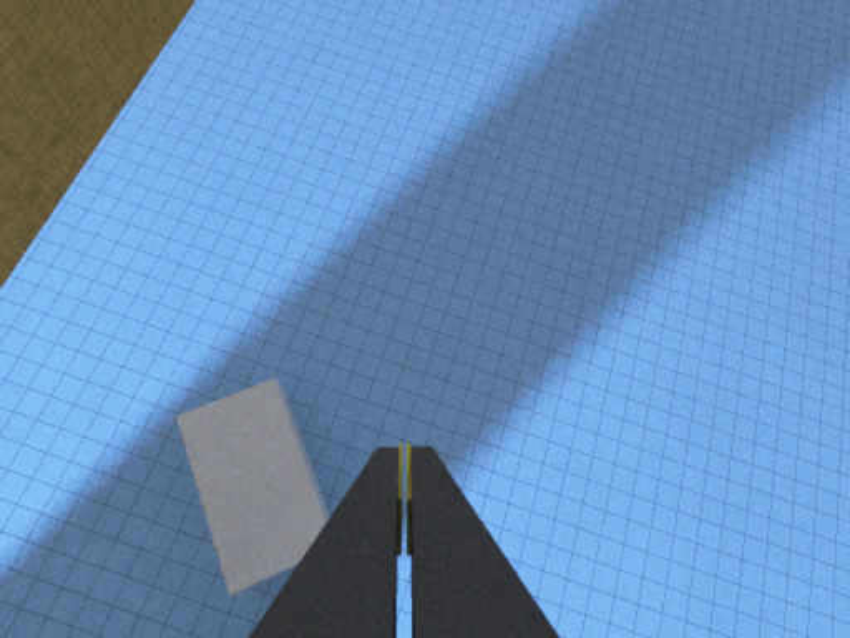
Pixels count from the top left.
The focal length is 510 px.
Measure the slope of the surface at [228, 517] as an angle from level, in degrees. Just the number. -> 0
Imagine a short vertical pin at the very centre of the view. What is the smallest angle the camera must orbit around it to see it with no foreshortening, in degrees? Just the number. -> 71
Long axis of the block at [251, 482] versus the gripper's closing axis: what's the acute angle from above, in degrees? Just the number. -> 67
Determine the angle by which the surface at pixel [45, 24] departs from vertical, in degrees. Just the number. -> 0
